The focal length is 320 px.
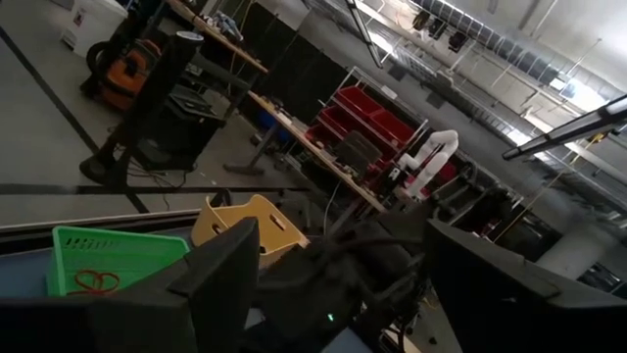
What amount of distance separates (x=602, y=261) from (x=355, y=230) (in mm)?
5302

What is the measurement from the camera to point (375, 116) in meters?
3.845

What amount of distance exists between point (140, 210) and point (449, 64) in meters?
3.639

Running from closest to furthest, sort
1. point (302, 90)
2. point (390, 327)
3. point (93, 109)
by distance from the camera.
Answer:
point (390, 327) < point (93, 109) < point (302, 90)

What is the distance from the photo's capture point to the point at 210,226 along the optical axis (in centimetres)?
51.4

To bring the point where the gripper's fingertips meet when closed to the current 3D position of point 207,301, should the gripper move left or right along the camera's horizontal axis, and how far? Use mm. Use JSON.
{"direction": "left", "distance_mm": 33}

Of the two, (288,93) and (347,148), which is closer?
(347,148)

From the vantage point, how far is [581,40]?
2601mm

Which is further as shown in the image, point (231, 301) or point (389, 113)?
point (389, 113)

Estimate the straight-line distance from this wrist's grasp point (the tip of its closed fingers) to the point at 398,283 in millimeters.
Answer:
215

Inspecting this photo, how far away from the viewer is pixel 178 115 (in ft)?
7.174

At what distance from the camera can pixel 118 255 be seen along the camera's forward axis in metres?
0.384

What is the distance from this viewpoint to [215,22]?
3642 mm

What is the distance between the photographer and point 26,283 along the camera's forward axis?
0.319 m

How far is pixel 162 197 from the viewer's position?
2144mm

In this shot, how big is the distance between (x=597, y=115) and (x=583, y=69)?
0.657 meters

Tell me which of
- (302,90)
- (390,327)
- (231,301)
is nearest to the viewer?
(231,301)

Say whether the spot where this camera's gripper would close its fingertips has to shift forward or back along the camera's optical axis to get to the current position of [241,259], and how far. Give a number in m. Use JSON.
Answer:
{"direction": "back", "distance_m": 0.024}

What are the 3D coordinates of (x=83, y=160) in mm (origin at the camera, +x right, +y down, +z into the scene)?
(-1414, -116, 1916)

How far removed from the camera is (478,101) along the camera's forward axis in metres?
3.988

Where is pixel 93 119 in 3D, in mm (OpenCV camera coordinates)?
(-1672, -453, 2366)

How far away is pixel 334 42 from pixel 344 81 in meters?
0.880

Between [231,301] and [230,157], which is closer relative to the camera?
[231,301]

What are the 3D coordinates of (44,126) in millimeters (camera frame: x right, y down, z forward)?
(-1669, -322, 1933)

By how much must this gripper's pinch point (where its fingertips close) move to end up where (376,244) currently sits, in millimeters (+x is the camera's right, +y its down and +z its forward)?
(50, 45, 204)

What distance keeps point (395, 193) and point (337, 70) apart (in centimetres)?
232.0

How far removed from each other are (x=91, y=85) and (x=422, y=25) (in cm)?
359.2
